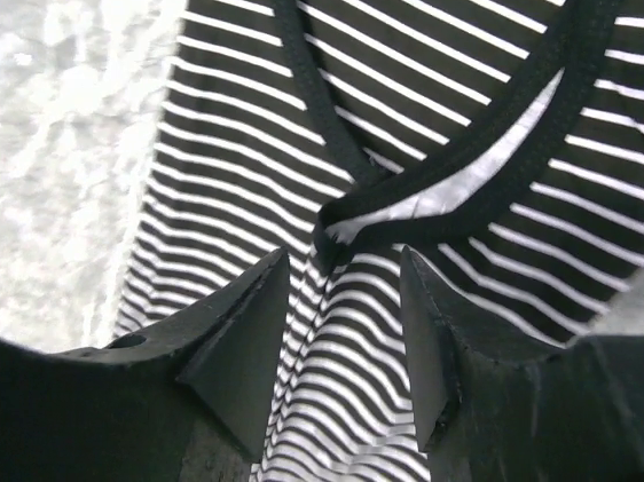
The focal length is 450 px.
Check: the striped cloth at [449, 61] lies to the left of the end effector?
nope
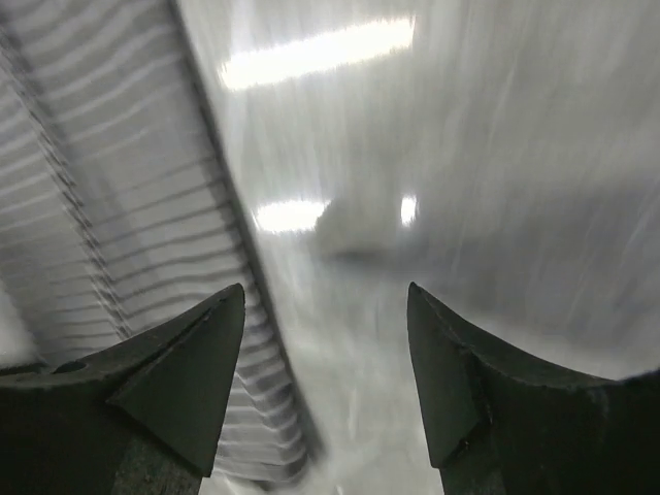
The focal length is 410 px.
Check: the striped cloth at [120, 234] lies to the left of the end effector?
yep
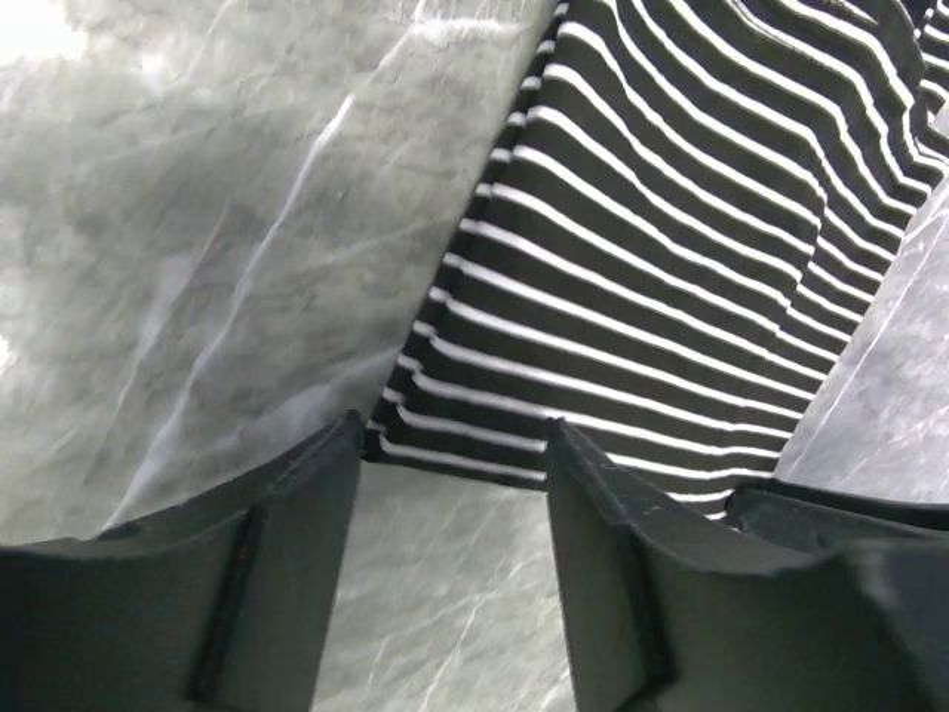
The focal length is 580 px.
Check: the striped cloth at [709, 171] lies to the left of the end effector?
nope
